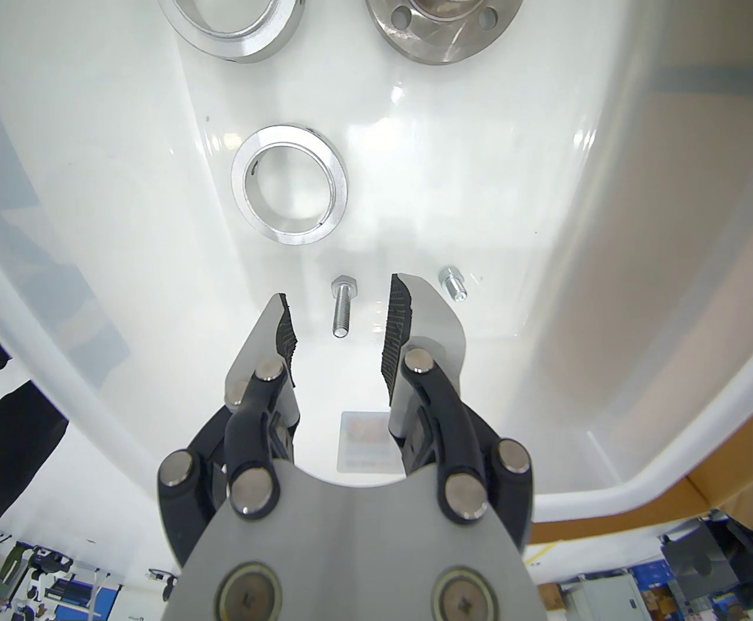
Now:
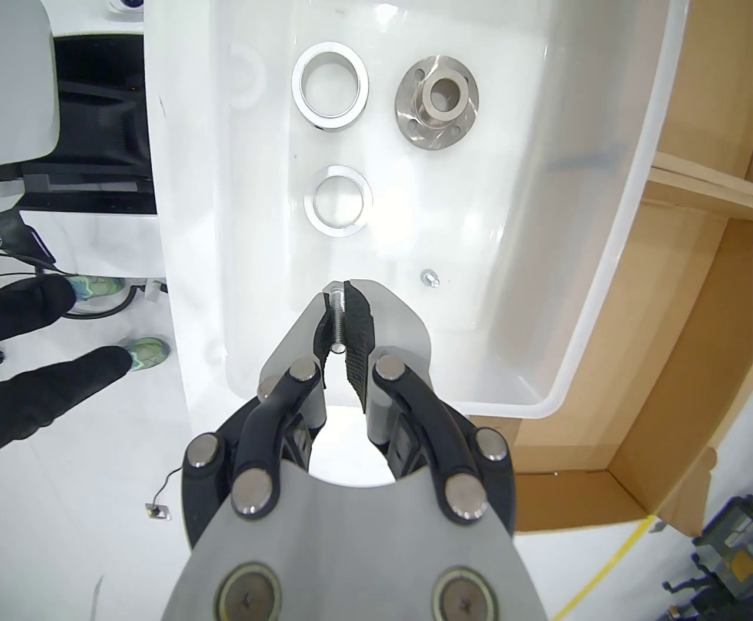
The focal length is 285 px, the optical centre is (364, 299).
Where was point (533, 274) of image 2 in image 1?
[626, 282]
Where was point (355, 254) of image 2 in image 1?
[337, 257]
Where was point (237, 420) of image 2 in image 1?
on the gripper
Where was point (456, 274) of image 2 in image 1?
[492, 268]
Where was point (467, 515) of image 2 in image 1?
on the gripper
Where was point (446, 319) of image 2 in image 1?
[477, 326]
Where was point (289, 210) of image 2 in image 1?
[225, 207]
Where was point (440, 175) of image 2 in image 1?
[461, 112]
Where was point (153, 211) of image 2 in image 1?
hidden
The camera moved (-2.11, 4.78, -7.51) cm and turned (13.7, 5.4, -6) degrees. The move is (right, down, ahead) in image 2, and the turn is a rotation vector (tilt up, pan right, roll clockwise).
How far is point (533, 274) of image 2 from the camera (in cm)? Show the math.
In image 1: (626, 282)
Lens distortion: too large to triangulate
Estimated depth ≈ 18.9 cm
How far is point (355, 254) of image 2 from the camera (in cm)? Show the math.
In image 1: (337, 257)
Lens distortion: small
Without the rotation = (337, 257) rotated by (-13.7, -5.4, 6) degrees = (311, 321)
Disparity in y = 321 - 254 = 67 px
Pixels from centre = 321 - 299 = 22 px
Depth = (focal length · move down - pixels from centre · move ahead) / disparity = (285 · 4.78 - 22 · (-7.51)) / 67 = (1362.3 - (-165.22)) / 67 = 1527.52 / 67 = 22.8 cm
